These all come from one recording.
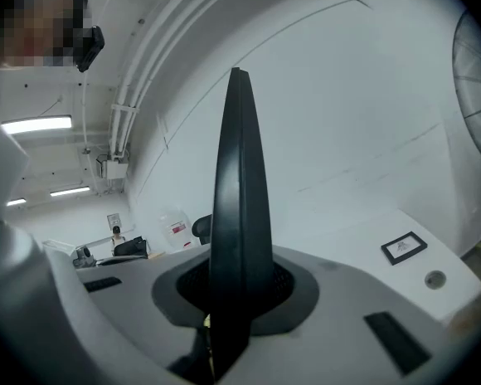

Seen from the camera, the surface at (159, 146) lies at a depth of 146.3 cm.
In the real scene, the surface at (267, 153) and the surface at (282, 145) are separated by 10.4 cm, point to point.
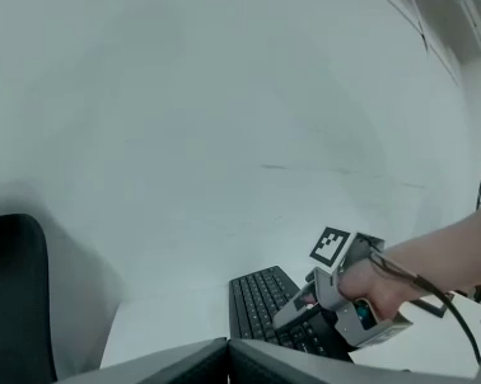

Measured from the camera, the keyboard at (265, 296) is 35.8 cm away.
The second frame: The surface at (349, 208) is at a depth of 61.5 cm.
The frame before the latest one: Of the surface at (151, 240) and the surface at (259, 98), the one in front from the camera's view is the surface at (259, 98).
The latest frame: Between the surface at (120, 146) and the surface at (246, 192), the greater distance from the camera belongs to the surface at (246, 192).
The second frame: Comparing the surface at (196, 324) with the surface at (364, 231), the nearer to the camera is the surface at (196, 324).
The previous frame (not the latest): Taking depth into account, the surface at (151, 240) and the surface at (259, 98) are 402.9 cm apart.
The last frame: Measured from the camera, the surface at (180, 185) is 41.9 cm away.
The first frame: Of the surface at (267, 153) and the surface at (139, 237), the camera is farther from the surface at (139, 237).
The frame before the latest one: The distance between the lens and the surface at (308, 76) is 47.7 cm.
